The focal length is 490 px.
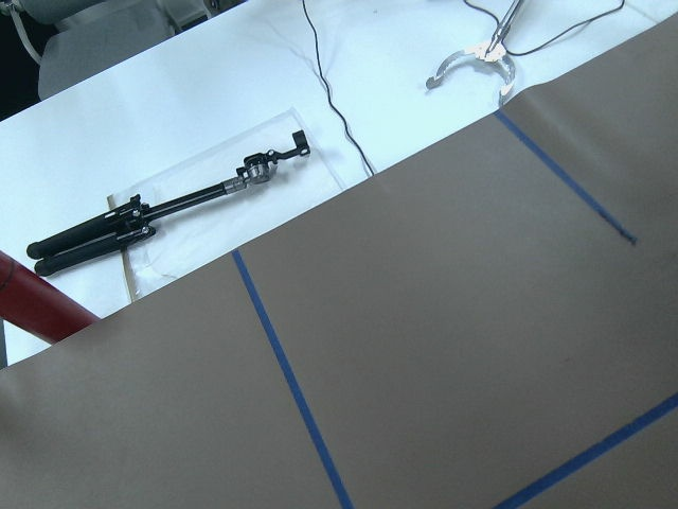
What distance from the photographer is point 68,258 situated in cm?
79.9

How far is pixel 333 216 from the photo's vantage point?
0.654 metres

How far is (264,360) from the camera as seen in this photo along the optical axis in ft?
1.851

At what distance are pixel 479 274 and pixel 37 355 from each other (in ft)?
1.817

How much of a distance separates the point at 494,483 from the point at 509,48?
77.8 cm

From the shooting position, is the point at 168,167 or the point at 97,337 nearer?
the point at 97,337

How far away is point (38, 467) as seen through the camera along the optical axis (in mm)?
540

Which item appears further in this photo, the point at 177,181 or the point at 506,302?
the point at 177,181

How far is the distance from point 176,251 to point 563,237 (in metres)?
0.568

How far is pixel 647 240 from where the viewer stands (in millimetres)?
561

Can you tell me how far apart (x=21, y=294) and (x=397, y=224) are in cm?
44.8

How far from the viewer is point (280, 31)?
3.464 ft

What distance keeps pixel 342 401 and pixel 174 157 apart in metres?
0.595

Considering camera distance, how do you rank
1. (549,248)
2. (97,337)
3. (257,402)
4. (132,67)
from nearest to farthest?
(257,402) < (549,248) < (97,337) < (132,67)

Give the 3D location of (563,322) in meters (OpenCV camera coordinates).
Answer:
(0.240, 0.070, 0.529)

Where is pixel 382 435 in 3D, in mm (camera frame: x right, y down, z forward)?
(44, 180, 500)

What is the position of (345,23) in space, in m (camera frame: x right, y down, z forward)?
(0.013, -0.490, 1.035)

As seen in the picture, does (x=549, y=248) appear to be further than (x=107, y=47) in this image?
No

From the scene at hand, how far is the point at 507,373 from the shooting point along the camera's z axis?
511 mm

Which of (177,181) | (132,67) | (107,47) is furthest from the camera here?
(107,47)

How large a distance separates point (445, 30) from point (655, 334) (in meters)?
0.713

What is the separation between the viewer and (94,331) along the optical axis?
24.51 inches

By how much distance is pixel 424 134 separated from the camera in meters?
0.842
